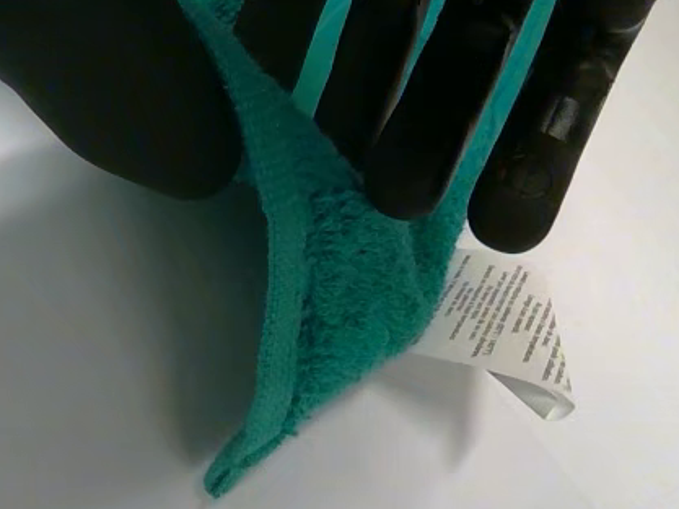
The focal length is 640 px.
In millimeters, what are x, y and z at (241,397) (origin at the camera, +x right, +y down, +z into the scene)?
(-23, 34, 152)

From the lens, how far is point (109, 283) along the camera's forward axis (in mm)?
146

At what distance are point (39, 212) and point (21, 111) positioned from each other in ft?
0.099

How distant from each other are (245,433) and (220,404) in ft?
0.038

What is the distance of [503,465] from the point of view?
0.602ft

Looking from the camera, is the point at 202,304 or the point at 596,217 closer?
the point at 202,304

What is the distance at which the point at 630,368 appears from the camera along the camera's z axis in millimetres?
240

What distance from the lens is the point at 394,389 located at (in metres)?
0.175

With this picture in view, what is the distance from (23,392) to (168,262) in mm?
45

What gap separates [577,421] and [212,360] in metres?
0.124

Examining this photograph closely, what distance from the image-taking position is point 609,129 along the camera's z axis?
1.109ft

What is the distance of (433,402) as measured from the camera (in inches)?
7.10

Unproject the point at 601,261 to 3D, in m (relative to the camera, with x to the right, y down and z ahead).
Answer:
(0.107, 0.003, 0.267)

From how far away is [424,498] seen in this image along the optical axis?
0.164 metres

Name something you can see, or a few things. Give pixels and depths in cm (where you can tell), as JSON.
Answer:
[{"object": "white care label", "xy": [507, 337]}, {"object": "white table", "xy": [8, 469], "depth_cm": 11.9}, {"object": "green towel", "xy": [321, 290]}]

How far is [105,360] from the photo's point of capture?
0.138 metres

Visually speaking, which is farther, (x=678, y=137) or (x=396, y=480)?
(x=678, y=137)

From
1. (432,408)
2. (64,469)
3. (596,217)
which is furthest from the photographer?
(596,217)
